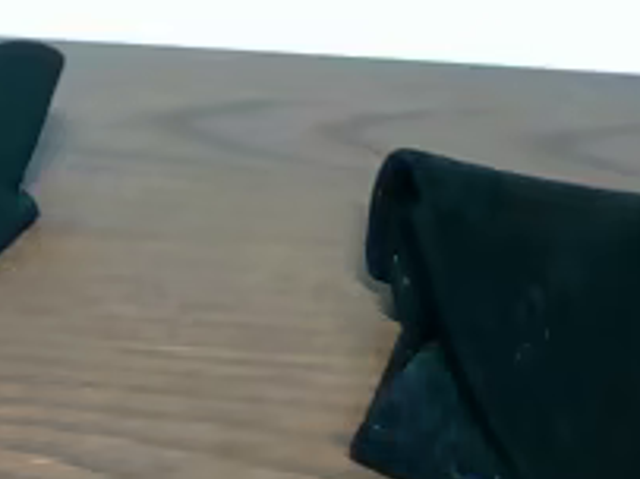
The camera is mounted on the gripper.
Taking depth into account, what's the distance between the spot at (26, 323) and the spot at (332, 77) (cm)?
27.1cm
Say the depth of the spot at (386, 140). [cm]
53.5cm
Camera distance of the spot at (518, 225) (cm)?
38.7cm
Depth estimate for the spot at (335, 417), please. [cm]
35.4cm
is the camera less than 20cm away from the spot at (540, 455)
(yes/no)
no
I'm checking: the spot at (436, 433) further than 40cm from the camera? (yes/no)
no
